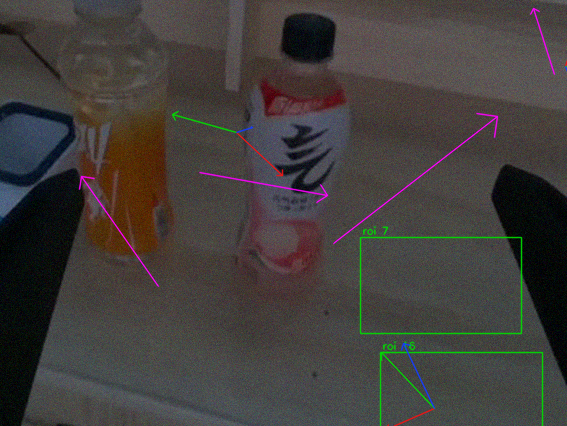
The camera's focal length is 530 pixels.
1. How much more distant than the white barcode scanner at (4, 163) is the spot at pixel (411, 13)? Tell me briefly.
22.8 centimeters farther.
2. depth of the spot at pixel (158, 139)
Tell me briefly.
Somewhere near 36.6 centimeters.
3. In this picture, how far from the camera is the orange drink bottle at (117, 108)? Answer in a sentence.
It's 33.2 centimeters away.
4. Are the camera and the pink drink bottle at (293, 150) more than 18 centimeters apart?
yes
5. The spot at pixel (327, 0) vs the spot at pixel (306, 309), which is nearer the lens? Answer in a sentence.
The spot at pixel (306, 309) is in front.
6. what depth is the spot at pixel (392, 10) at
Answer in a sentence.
Its depth is about 65.0 centimeters.
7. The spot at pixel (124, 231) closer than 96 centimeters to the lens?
yes
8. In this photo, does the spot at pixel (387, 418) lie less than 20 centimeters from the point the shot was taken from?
no
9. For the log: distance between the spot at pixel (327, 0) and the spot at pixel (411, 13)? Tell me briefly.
About 10.3 centimeters, straight-line.
